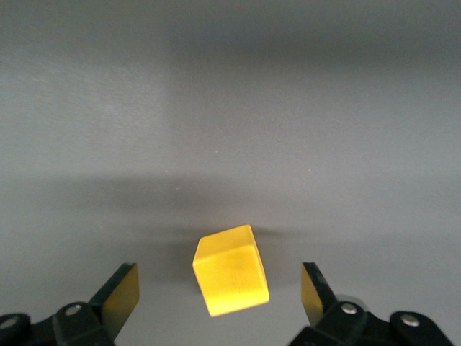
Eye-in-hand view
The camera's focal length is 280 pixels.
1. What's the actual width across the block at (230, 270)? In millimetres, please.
50 millimeters
